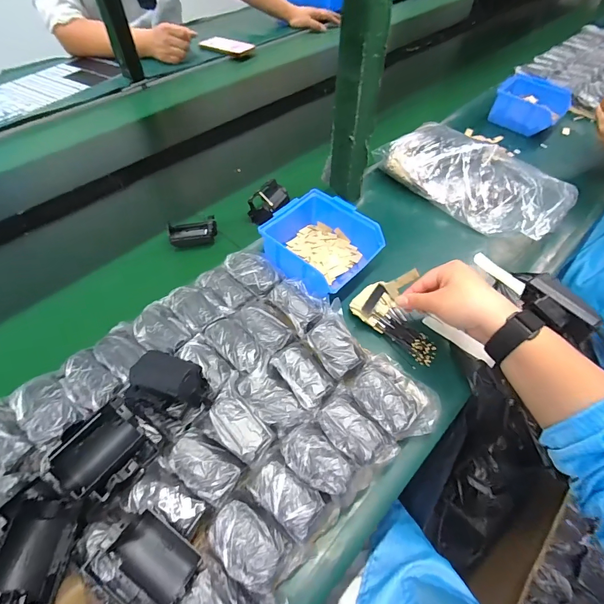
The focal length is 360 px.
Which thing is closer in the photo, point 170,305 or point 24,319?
point 170,305

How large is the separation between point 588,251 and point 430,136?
443mm

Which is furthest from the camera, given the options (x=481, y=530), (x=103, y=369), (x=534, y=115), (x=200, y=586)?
(x=534, y=115)

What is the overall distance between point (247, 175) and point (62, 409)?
0.830 meters

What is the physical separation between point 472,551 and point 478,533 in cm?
3.7

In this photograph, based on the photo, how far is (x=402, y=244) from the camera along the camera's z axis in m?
0.579

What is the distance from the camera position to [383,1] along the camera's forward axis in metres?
0.394

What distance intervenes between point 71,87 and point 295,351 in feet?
3.173

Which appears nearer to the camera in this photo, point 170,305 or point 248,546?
point 248,546

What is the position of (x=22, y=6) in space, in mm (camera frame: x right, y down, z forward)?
(-895, -944, 1138)

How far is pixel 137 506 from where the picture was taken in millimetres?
299

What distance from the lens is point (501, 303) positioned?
1.177 feet

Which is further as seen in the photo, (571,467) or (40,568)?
(571,467)

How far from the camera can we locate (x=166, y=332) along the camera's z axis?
402mm

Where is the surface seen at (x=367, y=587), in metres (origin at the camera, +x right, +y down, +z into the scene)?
(0.079, 0.345, 0.430)

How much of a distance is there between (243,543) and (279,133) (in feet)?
2.969

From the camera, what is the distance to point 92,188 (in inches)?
26.46

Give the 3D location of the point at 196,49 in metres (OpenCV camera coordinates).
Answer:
(-0.335, -0.800, 1.125)

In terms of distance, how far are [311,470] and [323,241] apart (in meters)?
0.327

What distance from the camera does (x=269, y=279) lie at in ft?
1.479

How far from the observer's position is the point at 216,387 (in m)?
0.367

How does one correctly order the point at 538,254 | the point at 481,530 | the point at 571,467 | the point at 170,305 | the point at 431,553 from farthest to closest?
the point at 481,530 → the point at 538,254 → the point at 431,553 → the point at 170,305 → the point at 571,467

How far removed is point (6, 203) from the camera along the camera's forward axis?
3.336 feet
